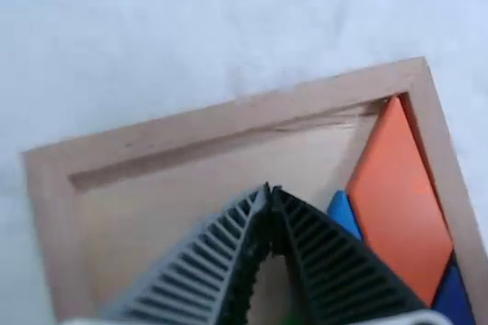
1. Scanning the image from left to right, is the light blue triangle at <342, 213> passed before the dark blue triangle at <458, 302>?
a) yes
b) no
a
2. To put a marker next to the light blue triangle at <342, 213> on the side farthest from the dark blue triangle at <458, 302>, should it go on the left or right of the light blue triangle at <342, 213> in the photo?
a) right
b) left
b
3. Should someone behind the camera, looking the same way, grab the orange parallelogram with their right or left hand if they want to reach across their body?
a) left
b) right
a
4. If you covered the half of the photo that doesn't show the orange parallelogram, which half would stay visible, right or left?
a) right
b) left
a
